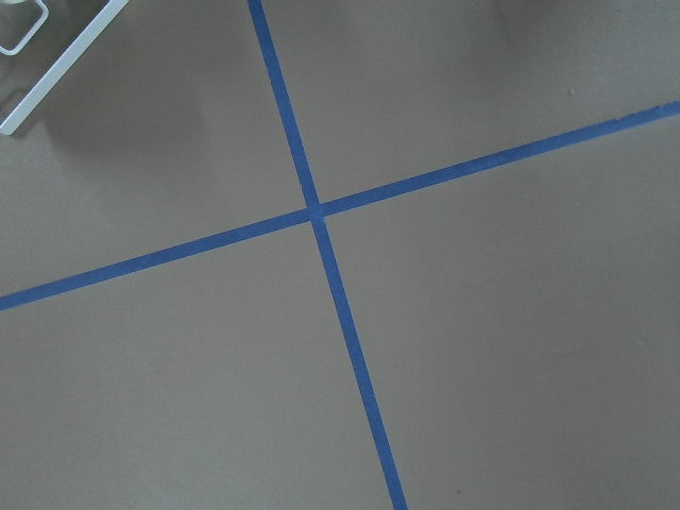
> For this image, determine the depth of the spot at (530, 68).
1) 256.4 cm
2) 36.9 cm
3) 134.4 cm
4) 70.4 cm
2
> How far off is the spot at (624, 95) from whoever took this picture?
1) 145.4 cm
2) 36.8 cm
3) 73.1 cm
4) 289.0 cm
2
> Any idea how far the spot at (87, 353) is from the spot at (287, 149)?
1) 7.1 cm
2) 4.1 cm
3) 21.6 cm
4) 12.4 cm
3
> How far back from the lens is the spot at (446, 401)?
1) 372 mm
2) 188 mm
1
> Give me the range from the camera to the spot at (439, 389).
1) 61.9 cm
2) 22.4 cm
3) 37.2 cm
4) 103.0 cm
3
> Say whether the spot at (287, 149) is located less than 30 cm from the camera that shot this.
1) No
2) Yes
1
